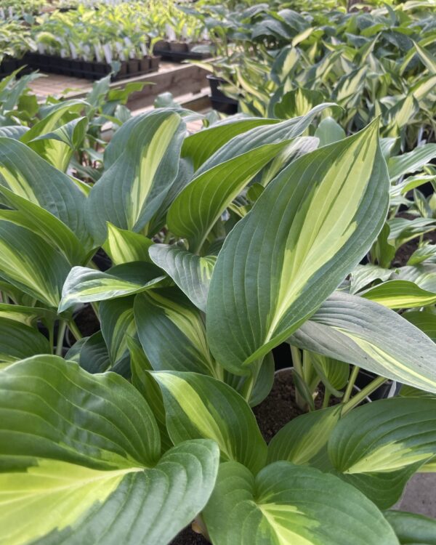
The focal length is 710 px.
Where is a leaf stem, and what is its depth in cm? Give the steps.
Position in the image: (363, 394)
Endpoints: (342, 411), (384, 377)
Size in the image = √((384 - 342)² + (411 - 377)²) = 54 px
True size ≈ 5.2 cm
Distance = focal length × true size / size in the image = 710 × 5.2 / 54 = 68.4 cm
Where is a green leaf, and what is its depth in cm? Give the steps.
Position in the image: (296, 246)
Endpoints: (215, 355), (376, 124)
Size in the image = √((376 - 215)² + (355 - 124)²) = 282 px
True size ≈ 22.3 cm
Distance = focal length × true size / size in the image = 710 × 22.3 / 282 = 56.1 cm
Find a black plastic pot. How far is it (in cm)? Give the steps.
Position in the image: (360, 381)
Endpoints: (272, 352), (397, 392)
Size in the image = √((397 - 272)² + (392 - 352)²) = 131 px
True size ≈ 14.9 cm
Distance = focal length × true size / size in the image = 710 × 14.9 / 131 = 80.8 cm
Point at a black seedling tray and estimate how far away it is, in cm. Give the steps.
Position in the image: (89, 66)
Endpoints: (22, 60), (158, 69)
Size in the image = √((158 - 22)² + (69 - 60)²) = 136 px
True size ≈ 43.2 cm
Distance = focal length × true size / size in the image = 710 × 43.2 / 136 = 225.5 cm
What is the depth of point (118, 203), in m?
0.70
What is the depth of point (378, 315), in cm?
57.3
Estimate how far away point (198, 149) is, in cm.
72.6
